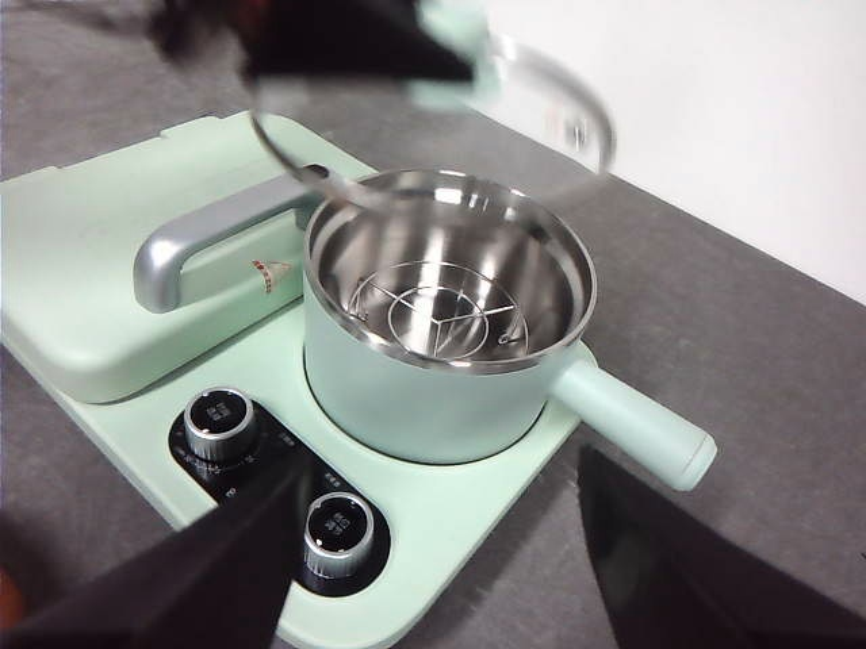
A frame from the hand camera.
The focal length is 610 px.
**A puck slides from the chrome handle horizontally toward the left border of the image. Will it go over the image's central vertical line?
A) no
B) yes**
A) no

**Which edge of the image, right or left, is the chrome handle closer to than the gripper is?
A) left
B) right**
A) left

